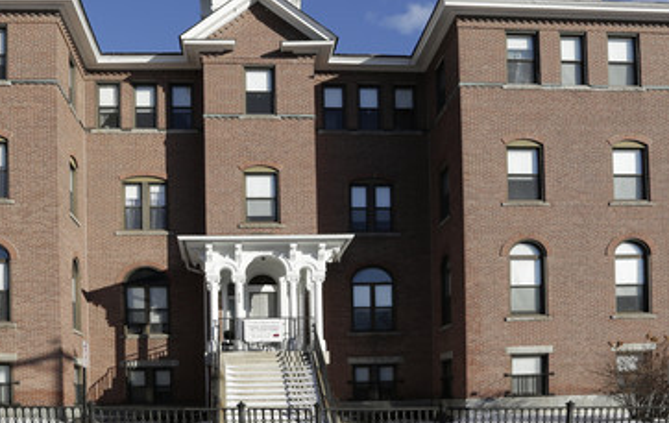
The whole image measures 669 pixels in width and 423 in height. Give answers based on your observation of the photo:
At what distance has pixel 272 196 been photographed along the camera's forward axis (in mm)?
32132

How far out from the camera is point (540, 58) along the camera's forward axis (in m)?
30.7

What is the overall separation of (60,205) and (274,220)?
23.4ft

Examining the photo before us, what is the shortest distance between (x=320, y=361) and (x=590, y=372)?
806 centimetres

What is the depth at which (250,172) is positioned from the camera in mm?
31936

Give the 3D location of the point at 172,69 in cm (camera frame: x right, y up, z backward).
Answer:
(-543, 479, -3319)

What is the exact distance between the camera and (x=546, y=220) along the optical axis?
30.3m

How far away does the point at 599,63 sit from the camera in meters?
31.0

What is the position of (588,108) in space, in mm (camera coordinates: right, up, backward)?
(7618, 3125, -30839)

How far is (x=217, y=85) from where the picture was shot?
3187cm

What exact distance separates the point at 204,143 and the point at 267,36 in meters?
4.00

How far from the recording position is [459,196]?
99.2 feet

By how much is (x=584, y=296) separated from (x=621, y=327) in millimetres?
1401

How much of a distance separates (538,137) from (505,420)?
10.6 meters

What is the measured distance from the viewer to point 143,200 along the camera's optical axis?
3279 cm

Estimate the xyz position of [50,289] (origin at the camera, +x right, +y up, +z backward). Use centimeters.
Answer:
(-799, -219, -2763)

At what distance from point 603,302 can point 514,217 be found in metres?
3.59

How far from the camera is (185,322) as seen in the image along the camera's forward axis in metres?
32.3

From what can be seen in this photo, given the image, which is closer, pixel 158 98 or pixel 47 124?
pixel 47 124
